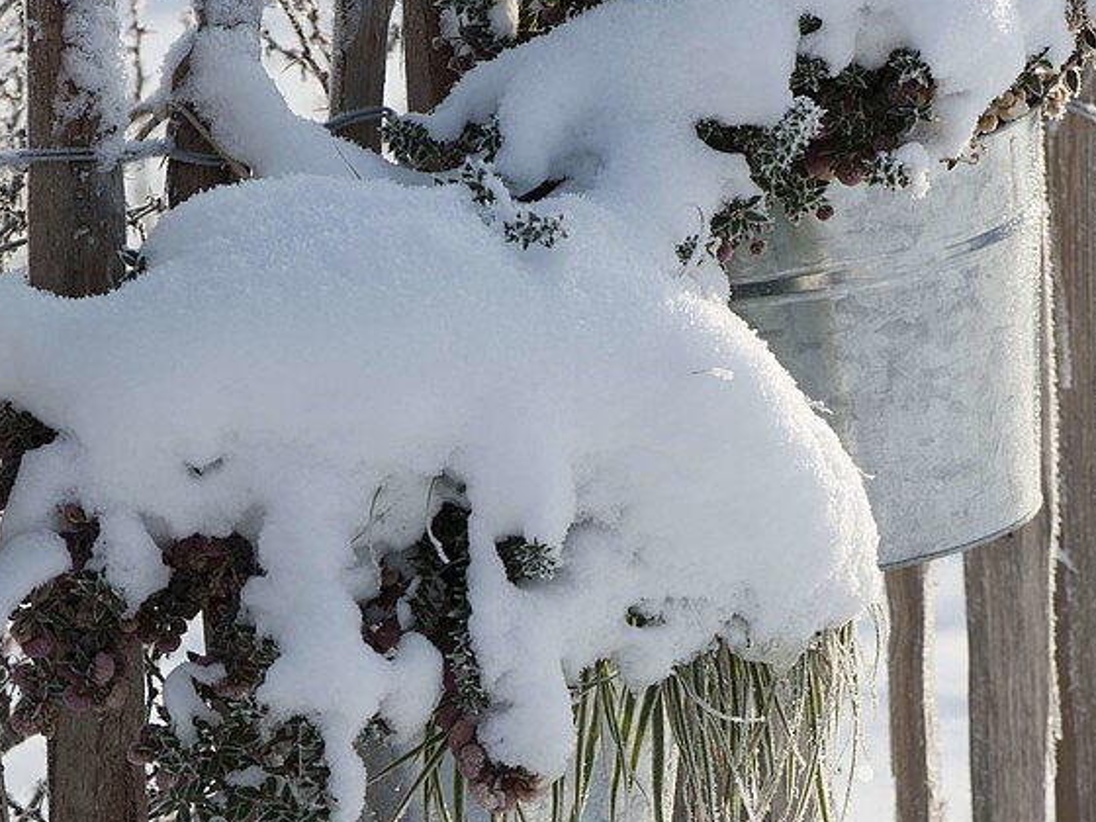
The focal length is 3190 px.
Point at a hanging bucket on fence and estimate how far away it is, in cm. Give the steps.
Position in the image: (922, 343)
Edge pixels: (905, 192), (940, 554)
Size in the image = sqrt((940 - 905)^2 + (554 - 192)^2) = 364 px
Real size ≈ 15.7 cm
Depth = focal length * real size / size in the image = 3190 * 15.7 / 364 = 137.6 cm
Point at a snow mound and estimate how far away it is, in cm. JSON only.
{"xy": [398, 423], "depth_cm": 120.1}
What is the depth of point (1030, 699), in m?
1.678
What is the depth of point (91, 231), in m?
1.298
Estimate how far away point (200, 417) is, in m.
1.195
